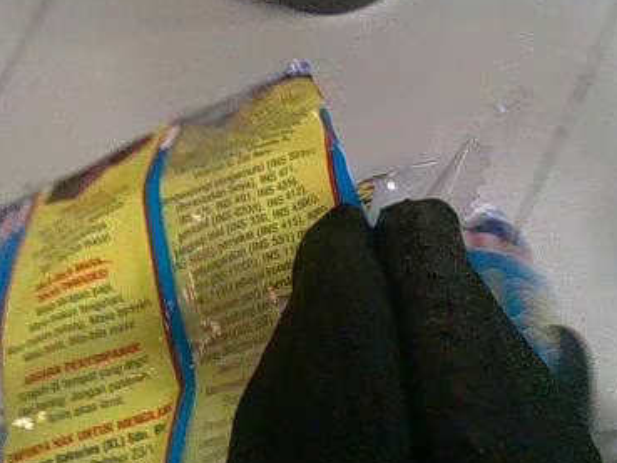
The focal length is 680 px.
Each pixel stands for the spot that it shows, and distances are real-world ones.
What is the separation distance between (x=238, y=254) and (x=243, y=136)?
2.4 cm

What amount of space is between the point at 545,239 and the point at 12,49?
1.882ft

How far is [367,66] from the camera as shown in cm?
63.5

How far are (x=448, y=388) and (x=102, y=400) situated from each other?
0.08m

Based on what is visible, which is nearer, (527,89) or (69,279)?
(69,279)

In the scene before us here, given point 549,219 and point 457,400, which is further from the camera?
point 549,219

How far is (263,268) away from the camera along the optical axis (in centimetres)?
11.9

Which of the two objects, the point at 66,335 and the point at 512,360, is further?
the point at 66,335

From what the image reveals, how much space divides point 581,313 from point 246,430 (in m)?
0.56

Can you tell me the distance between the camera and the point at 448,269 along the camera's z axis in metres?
0.08

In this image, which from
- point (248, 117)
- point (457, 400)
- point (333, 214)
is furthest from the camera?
point (248, 117)

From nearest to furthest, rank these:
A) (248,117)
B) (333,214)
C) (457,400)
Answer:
(457,400), (333,214), (248,117)

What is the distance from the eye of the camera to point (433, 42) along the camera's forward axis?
2.055ft

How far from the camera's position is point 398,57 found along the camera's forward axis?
631 millimetres

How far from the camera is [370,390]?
0.204 ft

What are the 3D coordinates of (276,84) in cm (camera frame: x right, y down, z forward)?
(-0.7, -3.0, 13.7)

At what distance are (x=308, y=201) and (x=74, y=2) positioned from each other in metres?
0.68

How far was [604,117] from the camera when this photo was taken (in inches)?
23.28

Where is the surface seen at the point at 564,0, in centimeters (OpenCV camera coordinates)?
(23.6, -21.3, 61.0)

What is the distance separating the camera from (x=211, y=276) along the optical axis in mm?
121

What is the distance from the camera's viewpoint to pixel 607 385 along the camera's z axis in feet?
1.84

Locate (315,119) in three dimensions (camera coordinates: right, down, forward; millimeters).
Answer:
(1, -21, 124)
